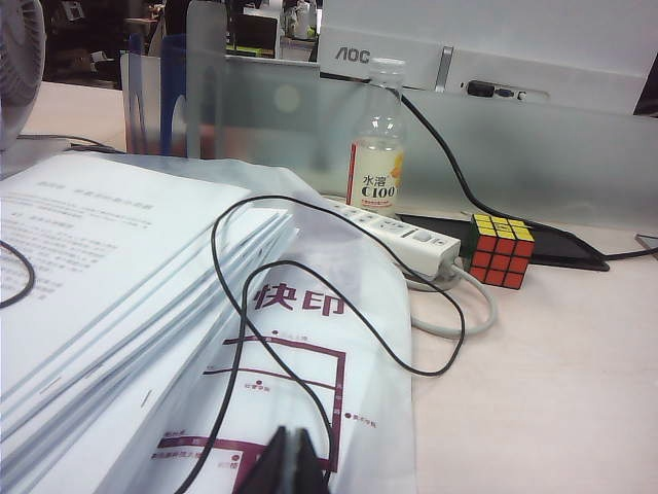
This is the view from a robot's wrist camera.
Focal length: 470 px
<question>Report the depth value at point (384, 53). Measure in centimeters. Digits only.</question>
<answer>79.2</answer>
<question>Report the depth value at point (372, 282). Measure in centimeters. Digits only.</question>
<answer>41.4</answer>
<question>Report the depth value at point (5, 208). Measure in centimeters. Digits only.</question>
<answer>35.4</answer>
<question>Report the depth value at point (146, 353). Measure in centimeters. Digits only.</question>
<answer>24.5</answer>
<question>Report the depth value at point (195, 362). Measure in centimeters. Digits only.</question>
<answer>27.1</answer>
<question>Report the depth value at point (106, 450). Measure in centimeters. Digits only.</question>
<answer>20.0</answer>
